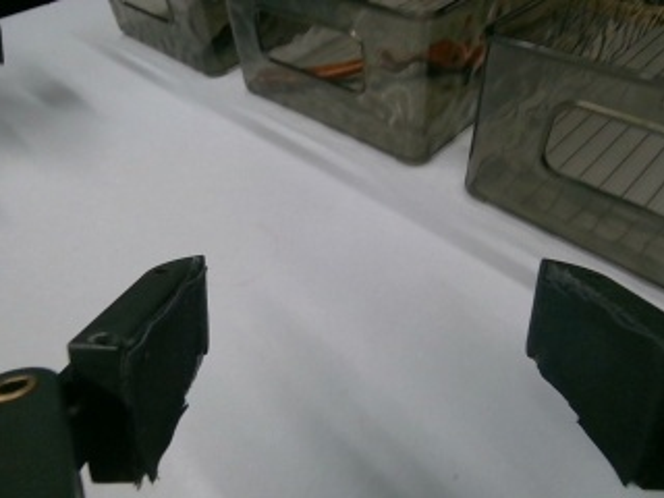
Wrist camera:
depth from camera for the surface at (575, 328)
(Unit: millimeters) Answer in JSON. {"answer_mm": 84}
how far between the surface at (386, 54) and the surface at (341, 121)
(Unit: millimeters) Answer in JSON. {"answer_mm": 57}
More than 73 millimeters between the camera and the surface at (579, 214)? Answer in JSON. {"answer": true}
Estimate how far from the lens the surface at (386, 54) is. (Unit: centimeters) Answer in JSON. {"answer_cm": 20.3}
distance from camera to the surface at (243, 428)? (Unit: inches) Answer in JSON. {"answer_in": 6.0}
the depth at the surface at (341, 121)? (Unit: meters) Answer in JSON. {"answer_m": 0.254}
